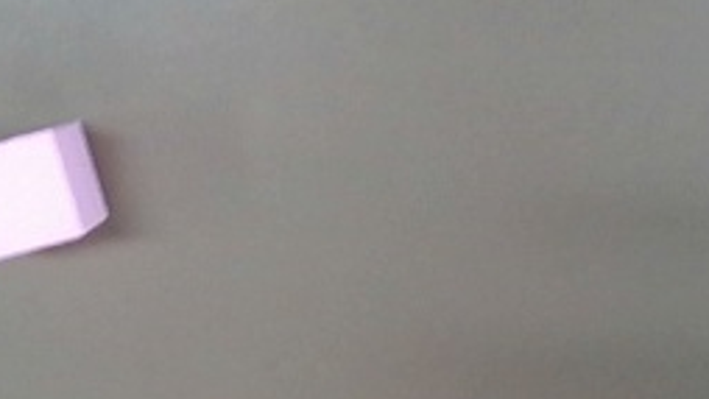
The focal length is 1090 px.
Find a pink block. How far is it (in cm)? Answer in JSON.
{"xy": [26, 191], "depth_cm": 58.4}
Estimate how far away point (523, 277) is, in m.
0.64
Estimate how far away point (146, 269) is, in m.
0.65
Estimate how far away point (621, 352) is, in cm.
64.9
